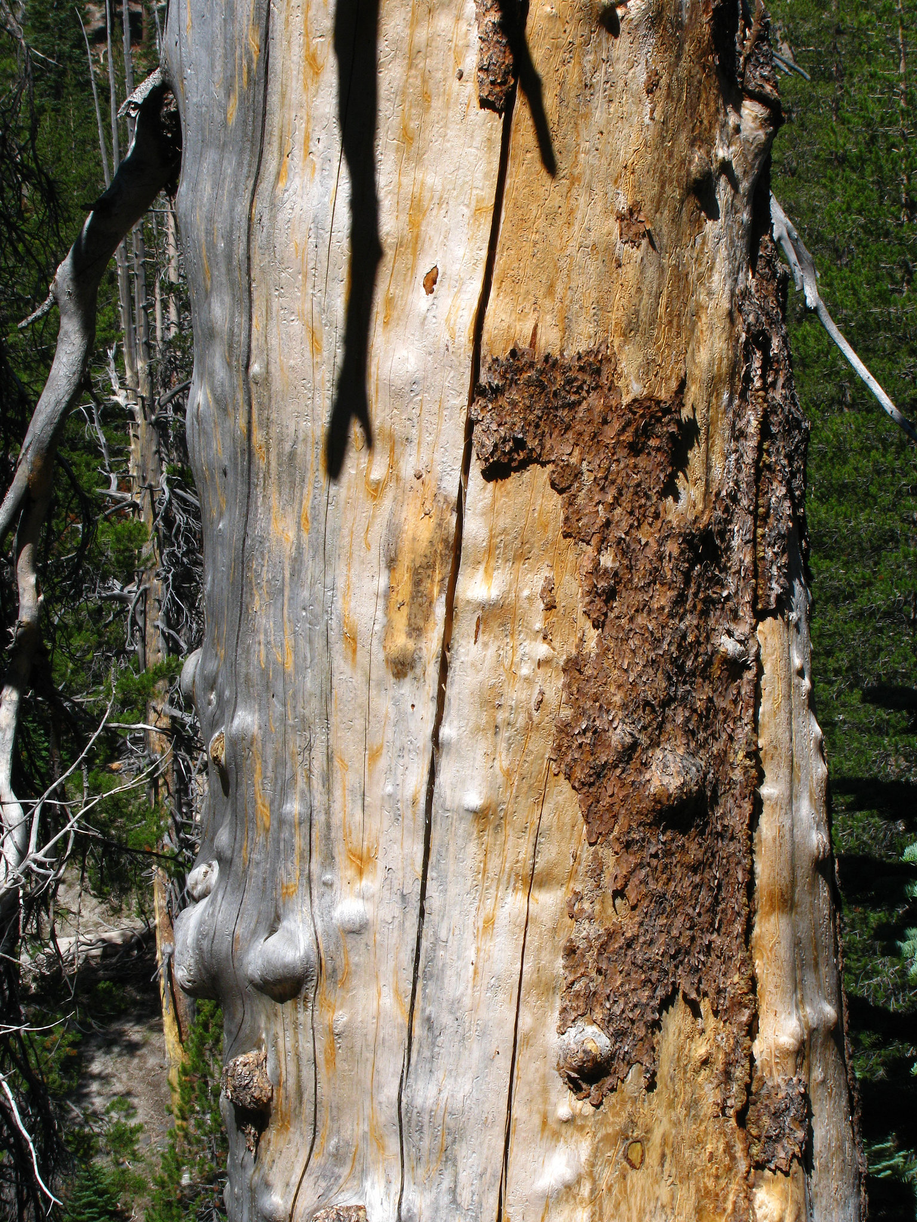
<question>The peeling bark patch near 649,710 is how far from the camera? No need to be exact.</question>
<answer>91 cm</answer>
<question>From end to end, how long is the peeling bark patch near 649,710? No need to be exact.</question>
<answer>55 cm</answer>
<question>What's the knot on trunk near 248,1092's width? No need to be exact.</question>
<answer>4 cm</answer>
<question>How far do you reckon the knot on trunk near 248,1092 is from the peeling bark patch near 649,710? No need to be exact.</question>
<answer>43 cm</answer>
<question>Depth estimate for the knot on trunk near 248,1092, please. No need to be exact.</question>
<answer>98 cm</answer>
